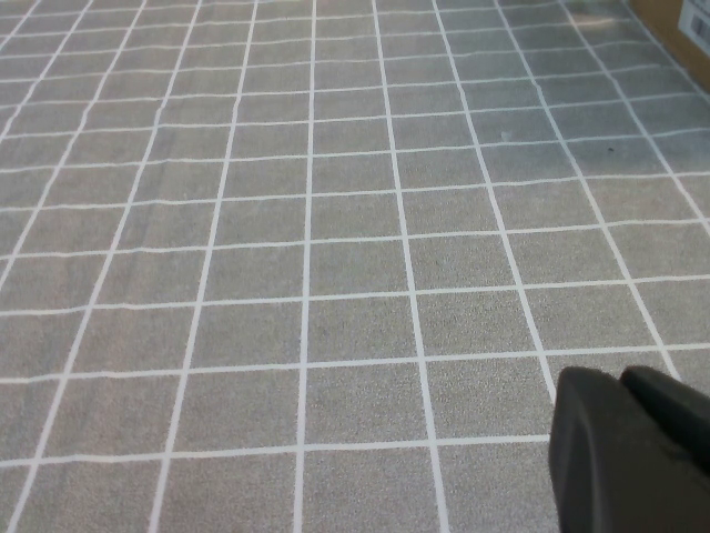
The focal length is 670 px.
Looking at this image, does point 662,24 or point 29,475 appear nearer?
point 29,475

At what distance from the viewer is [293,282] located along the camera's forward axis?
317mm

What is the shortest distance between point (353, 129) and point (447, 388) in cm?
20.2

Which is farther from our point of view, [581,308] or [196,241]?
[196,241]

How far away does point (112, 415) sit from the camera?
0.878 ft

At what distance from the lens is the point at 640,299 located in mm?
296

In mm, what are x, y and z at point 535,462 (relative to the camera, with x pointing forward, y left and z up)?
(242, -66, -65)

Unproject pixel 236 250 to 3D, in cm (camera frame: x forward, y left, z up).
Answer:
(33.6, 5.7, 1.6)

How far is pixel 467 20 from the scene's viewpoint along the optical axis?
1.700 ft

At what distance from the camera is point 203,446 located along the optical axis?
0.837 feet

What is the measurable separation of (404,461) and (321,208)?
0.517ft

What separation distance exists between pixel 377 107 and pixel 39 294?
0.23m

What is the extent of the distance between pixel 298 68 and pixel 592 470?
0.44 m

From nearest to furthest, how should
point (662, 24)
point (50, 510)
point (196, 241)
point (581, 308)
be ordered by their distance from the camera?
point (50, 510) < point (581, 308) < point (196, 241) < point (662, 24)

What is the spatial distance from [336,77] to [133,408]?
0.928 ft

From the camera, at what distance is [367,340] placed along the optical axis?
11.34 inches

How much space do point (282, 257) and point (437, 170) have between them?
106mm

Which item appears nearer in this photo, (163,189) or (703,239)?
(703,239)

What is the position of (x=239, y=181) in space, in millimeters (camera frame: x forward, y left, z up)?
(380, 63, 57)

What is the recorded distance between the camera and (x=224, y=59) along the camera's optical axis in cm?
49.3

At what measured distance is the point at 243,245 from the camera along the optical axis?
1.112 ft

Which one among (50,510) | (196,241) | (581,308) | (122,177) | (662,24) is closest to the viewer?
(50,510)

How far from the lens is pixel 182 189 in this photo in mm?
377
